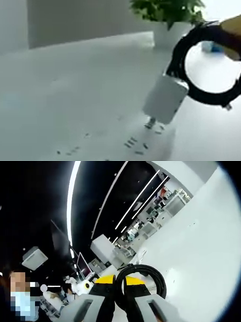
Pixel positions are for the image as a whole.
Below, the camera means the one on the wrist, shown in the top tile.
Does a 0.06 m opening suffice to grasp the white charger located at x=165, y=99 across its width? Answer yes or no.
yes

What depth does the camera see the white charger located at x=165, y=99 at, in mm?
~223 mm

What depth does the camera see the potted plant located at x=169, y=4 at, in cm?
~89.5 cm

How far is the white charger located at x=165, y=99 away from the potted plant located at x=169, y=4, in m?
~0.799 m

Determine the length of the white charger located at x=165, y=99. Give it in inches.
~1.9 in

